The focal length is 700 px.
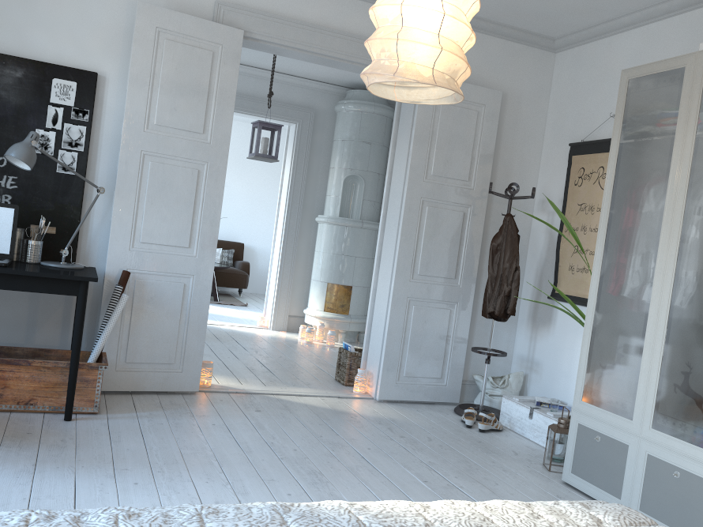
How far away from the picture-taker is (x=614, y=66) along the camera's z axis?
4.76m

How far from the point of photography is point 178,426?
3.79 metres

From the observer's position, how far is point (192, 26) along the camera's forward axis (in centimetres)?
428

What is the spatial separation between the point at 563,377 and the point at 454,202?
145 centimetres

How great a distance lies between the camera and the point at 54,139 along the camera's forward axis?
411cm

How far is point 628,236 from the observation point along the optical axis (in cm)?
592

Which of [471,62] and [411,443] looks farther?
[471,62]

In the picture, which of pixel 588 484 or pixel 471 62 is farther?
pixel 471 62

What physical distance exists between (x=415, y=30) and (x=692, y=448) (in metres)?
2.15

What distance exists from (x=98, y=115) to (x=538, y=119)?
3.18 meters

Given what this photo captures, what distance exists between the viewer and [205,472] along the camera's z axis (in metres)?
3.14

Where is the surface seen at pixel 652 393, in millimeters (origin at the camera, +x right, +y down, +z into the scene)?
(1377, 592, 3197)

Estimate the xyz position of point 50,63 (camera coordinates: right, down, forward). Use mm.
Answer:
(-1748, -1162, 4077)

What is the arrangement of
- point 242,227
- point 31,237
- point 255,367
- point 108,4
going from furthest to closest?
point 242,227
point 255,367
point 108,4
point 31,237

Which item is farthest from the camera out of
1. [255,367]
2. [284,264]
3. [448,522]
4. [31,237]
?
[284,264]

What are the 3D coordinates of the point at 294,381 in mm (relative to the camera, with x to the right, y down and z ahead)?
(-435, 894, 5318)

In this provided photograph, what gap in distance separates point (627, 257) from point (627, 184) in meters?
0.74

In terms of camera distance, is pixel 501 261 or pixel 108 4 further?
pixel 501 261

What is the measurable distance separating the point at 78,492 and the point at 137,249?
5.93ft

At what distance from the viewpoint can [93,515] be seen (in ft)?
3.96

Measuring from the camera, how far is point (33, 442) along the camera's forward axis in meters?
3.25

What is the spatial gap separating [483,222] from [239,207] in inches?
280

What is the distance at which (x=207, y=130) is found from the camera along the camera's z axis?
4.39 meters
